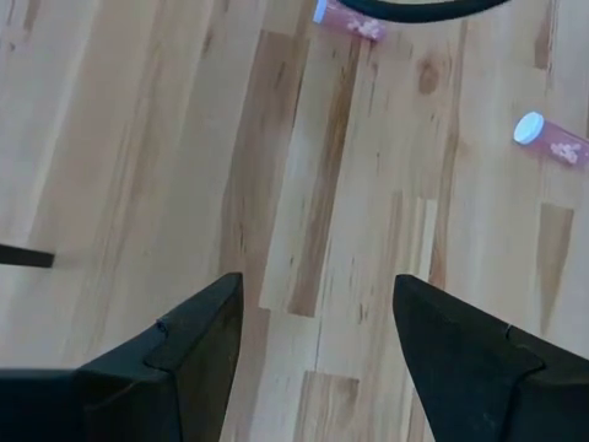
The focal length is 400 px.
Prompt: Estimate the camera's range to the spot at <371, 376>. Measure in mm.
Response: roughly 314mm

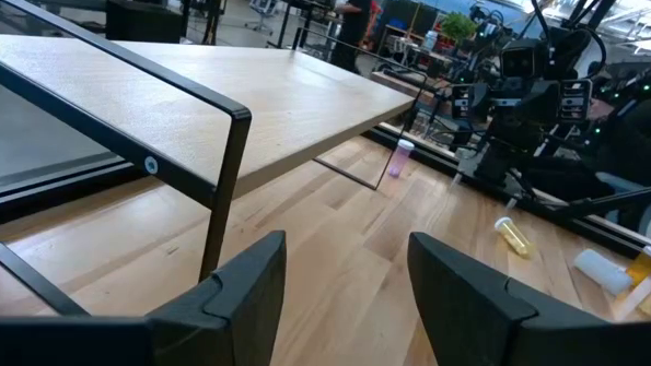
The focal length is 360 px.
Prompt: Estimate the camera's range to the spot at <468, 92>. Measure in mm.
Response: roughly 604mm

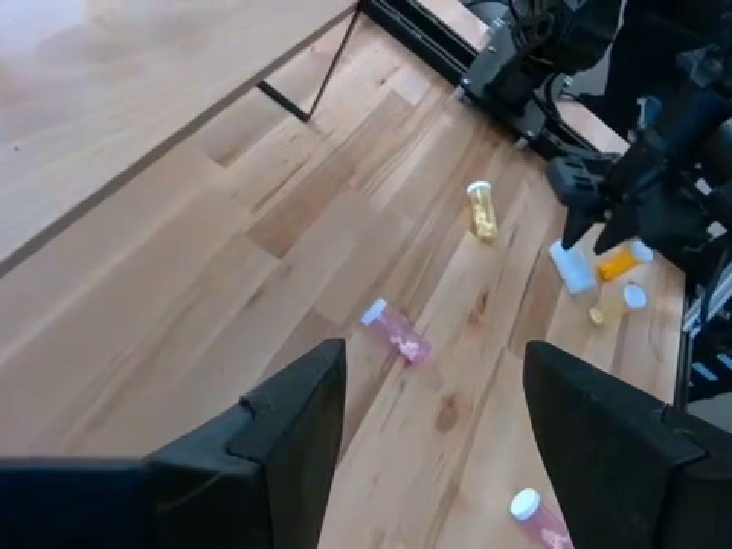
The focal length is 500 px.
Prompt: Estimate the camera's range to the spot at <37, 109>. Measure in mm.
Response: roughly 251mm

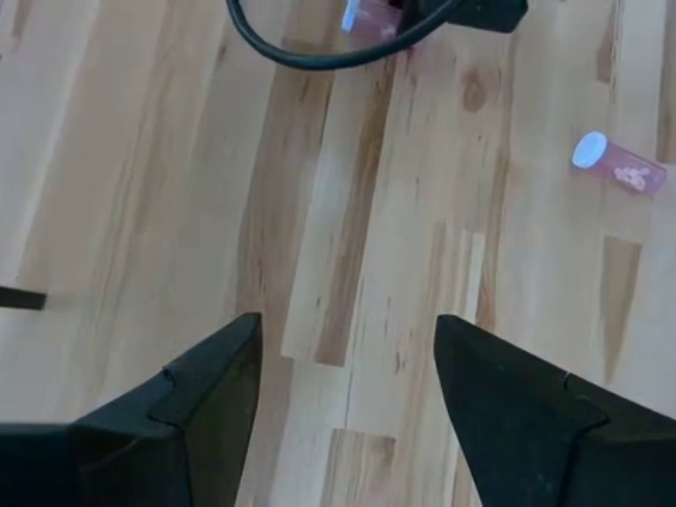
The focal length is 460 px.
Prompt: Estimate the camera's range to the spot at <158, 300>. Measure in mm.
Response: roughly 300mm

